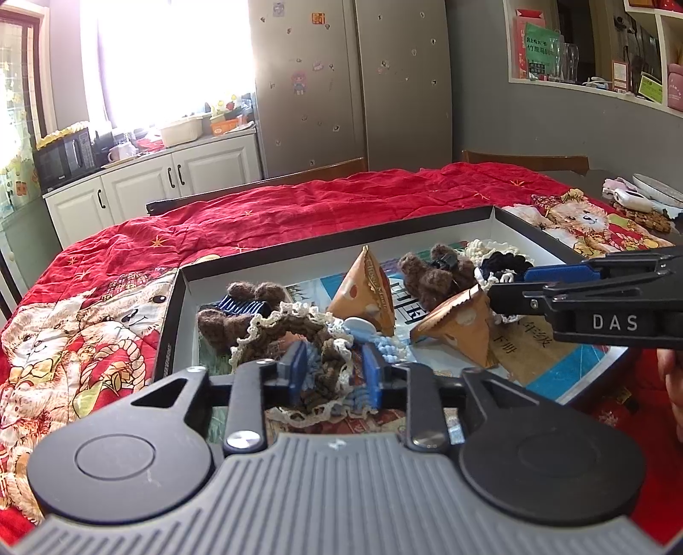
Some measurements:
(1) Work out how far the shallow black-rimmed box at <170, 316> is from the camera's viewpoint.
[A] 19 centimeters
[B] 40 centimeters
[C] 83 centimeters
Solution: [A]
(2) Work out how far the spot at <74, 348> is from the camera's viewpoint.
[A] 4 centimeters
[B] 21 centimeters
[C] 13 centimeters
[D] 7 centimeters
Solution: [B]
(3) Work out how far the spot at <364, 109> is from the camera's viewpoint.
[A] 57 centimeters
[B] 124 centimeters
[C] 26 centimeters
[D] 12 centimeters
Solution: [B]
(4) Work out how far the spot at <358, 112> is from the camera's viewpoint.
[A] 124 centimeters
[B] 194 centimeters
[C] 304 centimeters
[D] 475 centimeters
Solution: [A]
(5) Work out how far the spot at <512, 117> is from the camera's viewpoint.
[A] 107 centimeters
[B] 198 centimeters
Solution: [A]
(6) Work out how far the spot at <252, 99> is from the camera's viewpoint.
[A] 301 centimeters
[B] 188 centimeters
[C] 117 centimeters
Solution: [C]
